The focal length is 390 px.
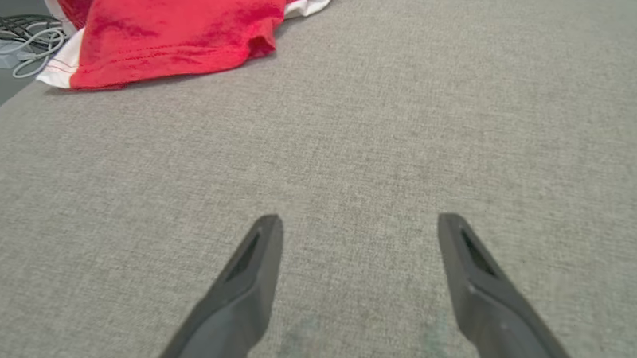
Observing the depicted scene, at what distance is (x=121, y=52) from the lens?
248 millimetres

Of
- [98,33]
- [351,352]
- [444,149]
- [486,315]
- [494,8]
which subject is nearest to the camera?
[486,315]

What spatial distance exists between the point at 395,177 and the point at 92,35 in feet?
0.67

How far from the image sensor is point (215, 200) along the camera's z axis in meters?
0.18

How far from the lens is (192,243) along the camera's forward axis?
16.5 cm

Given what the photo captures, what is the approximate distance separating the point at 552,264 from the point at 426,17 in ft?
0.69

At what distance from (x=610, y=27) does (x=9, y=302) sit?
1.271 feet

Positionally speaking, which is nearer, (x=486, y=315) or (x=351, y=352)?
(x=486, y=315)

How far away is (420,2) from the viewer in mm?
308

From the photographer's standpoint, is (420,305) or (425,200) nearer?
(420,305)

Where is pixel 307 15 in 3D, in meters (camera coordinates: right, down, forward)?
(-0.007, -0.121, 0.296)

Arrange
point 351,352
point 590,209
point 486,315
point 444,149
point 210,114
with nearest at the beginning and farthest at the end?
1. point 486,315
2. point 351,352
3. point 590,209
4. point 444,149
5. point 210,114

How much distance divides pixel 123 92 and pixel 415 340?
0.22 meters

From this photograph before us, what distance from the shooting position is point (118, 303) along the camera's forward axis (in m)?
0.15

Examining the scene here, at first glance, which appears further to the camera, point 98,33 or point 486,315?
point 98,33

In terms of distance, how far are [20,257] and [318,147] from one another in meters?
0.14

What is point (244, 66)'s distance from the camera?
25.3 centimetres

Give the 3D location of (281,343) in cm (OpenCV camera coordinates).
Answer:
(-1.3, 5.7, 13.5)

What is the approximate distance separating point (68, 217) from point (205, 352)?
14.7cm

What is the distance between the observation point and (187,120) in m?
0.22

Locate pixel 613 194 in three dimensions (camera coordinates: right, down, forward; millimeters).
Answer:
(129, 6, 155)

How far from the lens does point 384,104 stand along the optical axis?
0.21 m

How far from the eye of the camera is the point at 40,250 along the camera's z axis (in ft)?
0.57
